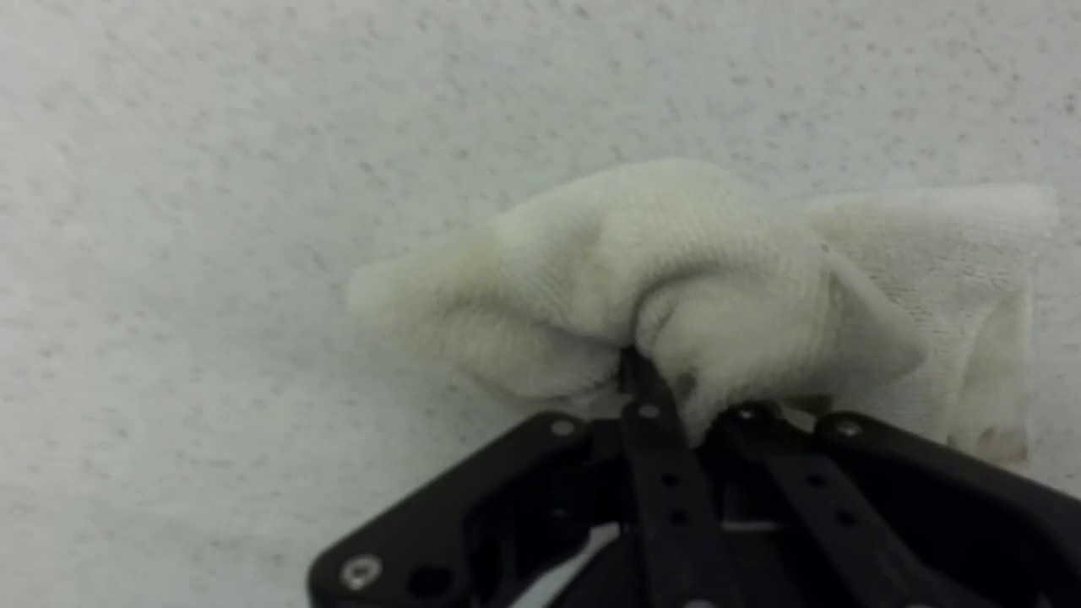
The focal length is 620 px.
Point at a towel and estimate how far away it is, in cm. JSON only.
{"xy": [842, 298], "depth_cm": 13.4}
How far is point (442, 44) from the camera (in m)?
0.145
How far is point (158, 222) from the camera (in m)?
0.157
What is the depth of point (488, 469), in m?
0.107
